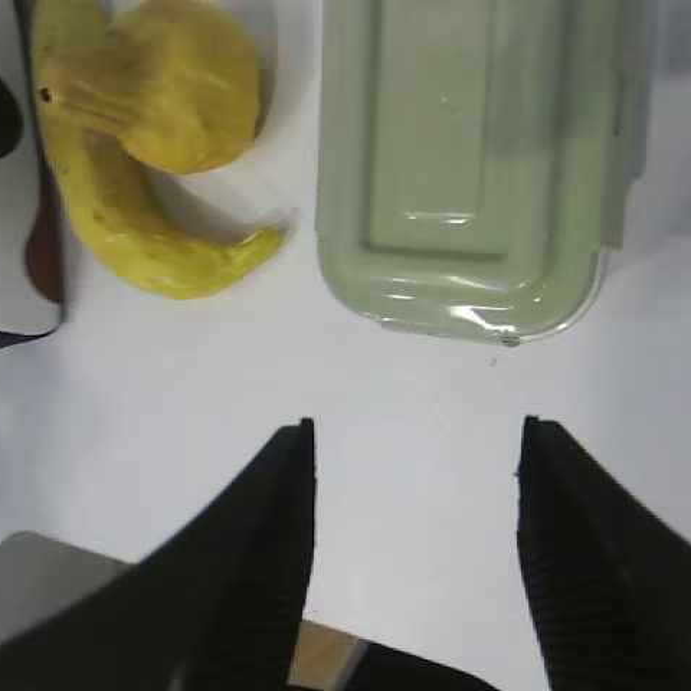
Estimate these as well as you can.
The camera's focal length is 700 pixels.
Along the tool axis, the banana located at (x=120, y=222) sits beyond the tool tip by 22.4 centimeters.
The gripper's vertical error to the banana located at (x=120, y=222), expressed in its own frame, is 2.3 centimeters down.
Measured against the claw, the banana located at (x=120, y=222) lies left.
